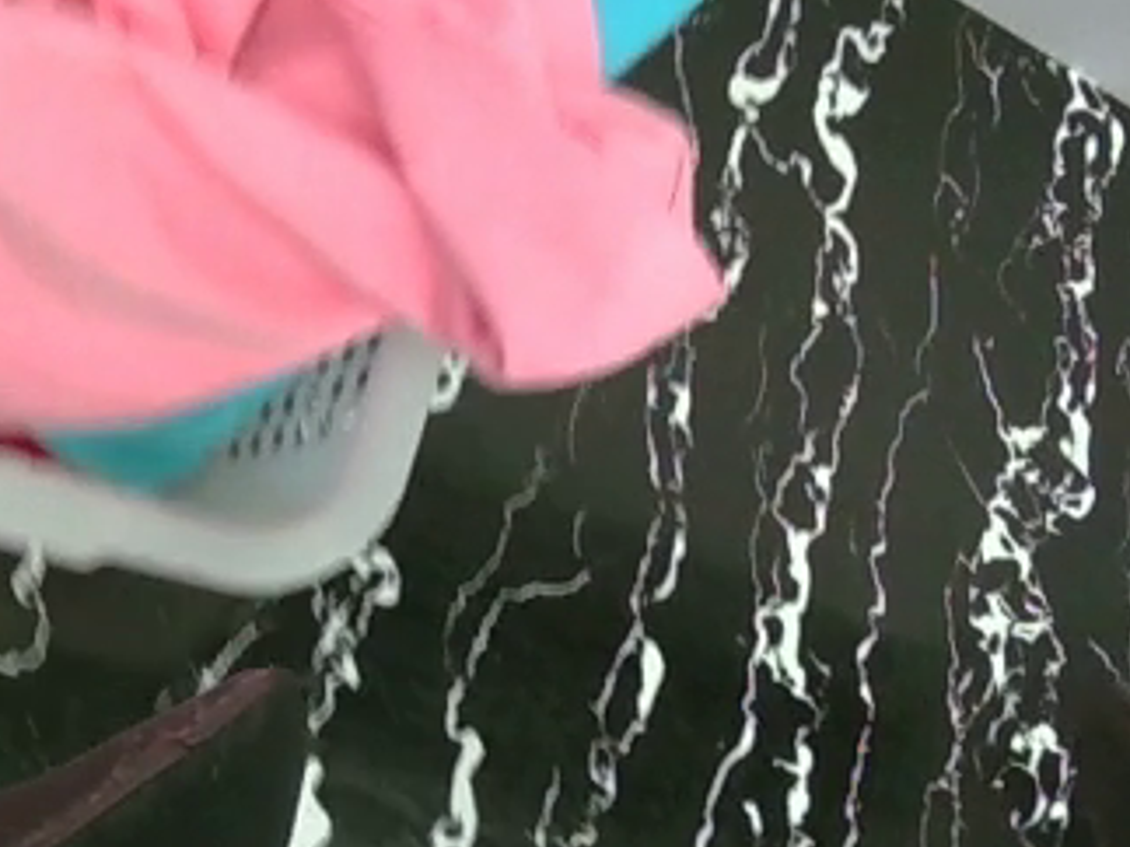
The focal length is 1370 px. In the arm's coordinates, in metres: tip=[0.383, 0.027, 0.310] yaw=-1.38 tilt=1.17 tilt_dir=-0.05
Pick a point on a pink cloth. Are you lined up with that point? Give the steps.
Pink cloth: pixel (78, 57)
Where the gripper would land if lowered vertically: (204, 808)
Gap right in the picture ≈ -0.064 m
Gap up in the picture ≈ 0.147 m
Picture right, in the arm's axes = (cos(yaw), sin(yaw)) = (cos(-1.38), sin(-1.38)) = (0.190, -0.982)
Picture up, in the arm's axes = (-sin(yaw), cos(yaw)) = (0.982, 0.190)
Move = gap right × picture right + gap up × picture up = -0.064 × (0.190, -0.982) + 0.147 × (0.982, 0.190) = (0.132, 0.091) m
New position = tip + move = (0.383, 0.027) + (0.132, 0.091) = (0.515, 0.118) m
Distance to move = √(0.132² + 0.091²) = 0.160 m
Lined up (within 0.02 m)? 0.160 ≥ 0.02, so no
